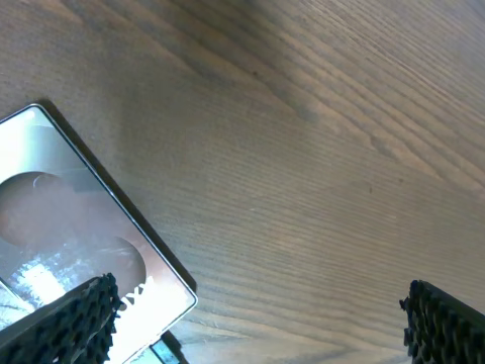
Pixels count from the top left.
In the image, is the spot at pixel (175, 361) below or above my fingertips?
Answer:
Below.
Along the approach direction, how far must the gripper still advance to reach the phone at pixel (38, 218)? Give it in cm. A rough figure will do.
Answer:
Around 10 centimetres.
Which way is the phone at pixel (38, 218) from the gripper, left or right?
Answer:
Left.
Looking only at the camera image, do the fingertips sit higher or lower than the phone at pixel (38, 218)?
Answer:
Lower.
